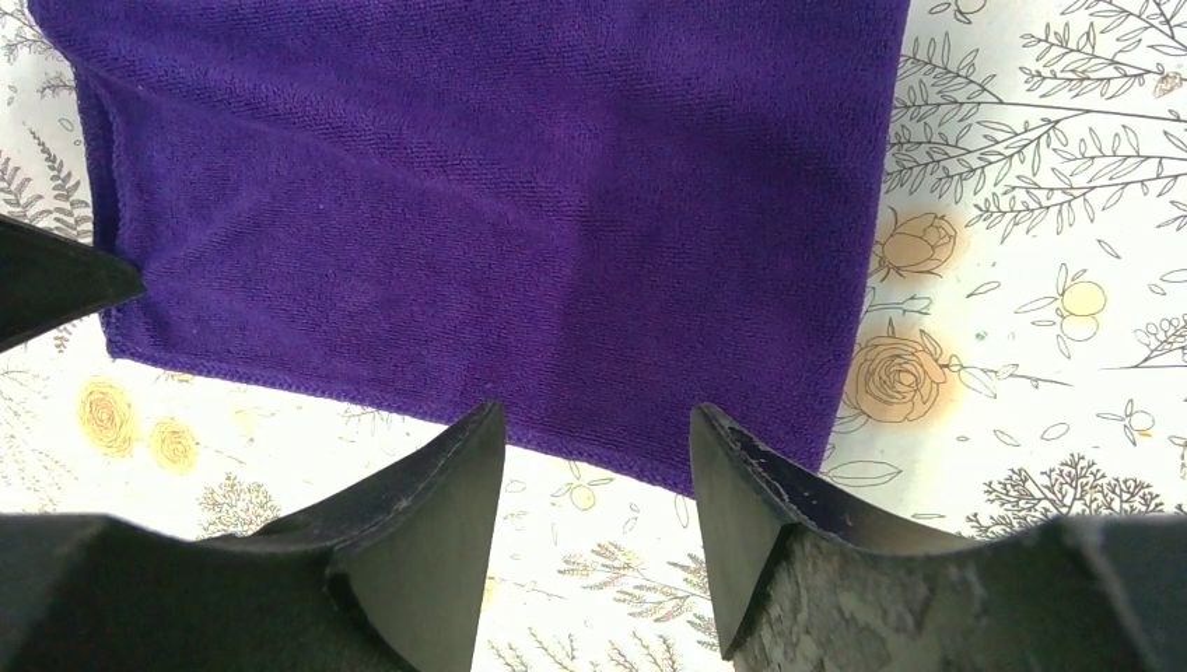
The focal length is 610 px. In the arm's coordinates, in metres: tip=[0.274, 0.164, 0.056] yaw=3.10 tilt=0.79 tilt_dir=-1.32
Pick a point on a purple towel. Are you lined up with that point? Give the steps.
Purple towel: at (455, 203)
Spot straight below the gripper: (641, 377)
Offset right in the picture: about -0.063 m
Offset up in the picture: about 0.056 m
Picture right, in the arm's axes = (cos(yaw), sin(yaw)) = (cos(3.10), sin(3.10)) = (-0.999, 0.042)
Picture up, in the arm's axes = (-sin(yaw), cos(yaw)) = (-0.042, -0.999)
Move = offset right * picture right + offset up * picture up = -0.063 * (-0.999, 0.042) + 0.056 * (-0.042, -0.999) = (0.061, -0.059) m
Goal = tip + move = (0.274, 0.164) + (0.061, -0.059) = (0.335, 0.105) m
Distance to move = sqrt(0.061^2 + (-0.059)^2) = 0.085 m
Lined up (within 0.02 m)? 0.085 >= 0.02, so no
